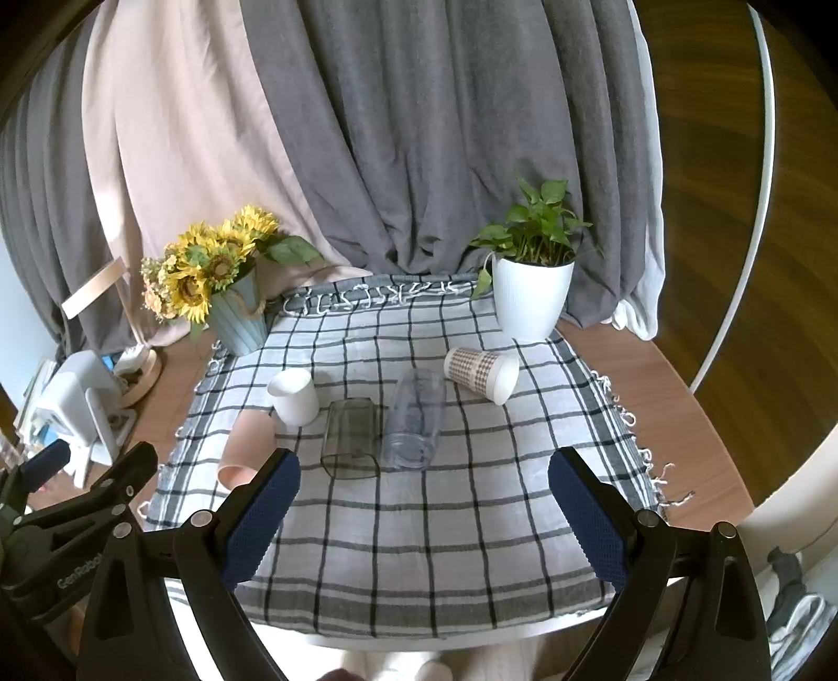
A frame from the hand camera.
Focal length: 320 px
> Which side of the frame, right or left, is free of the white cup near column 292, row 393?
right
> Sliding the patterned paper cup near column 490, row 374 away from the white cup near column 292, row 393? Push it left or right, as the camera sees it?
right
> If I pad the canvas so the sunflower pot near column 236, row 310 ends up centred, which side needs the extra padding, right or left?
left
